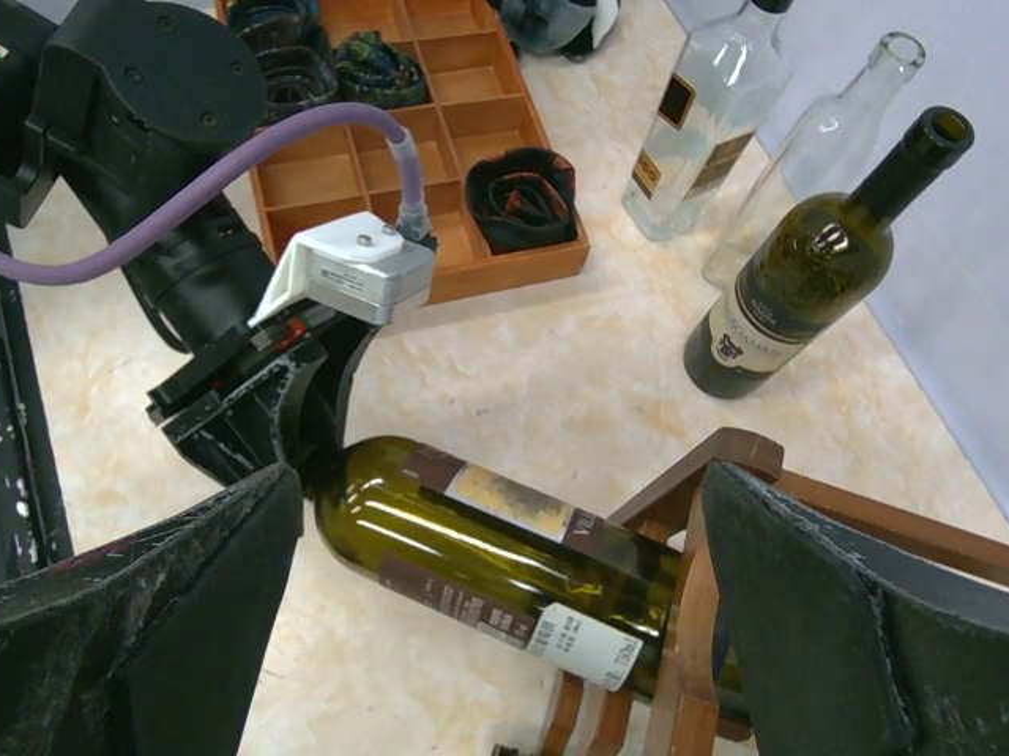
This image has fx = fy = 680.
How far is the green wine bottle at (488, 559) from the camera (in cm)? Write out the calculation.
Real span ≈ 6.9 cm
Edges: (462, 621), (520, 484)
Apparent span = √((520 - 462)² + (621 - 484)²) = 149 px
Depth = focal length · real span / apparent span = 680 · 6.9 / 149 = 31.5 cm
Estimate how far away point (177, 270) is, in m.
0.306
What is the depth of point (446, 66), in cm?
68.3
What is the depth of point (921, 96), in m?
0.565
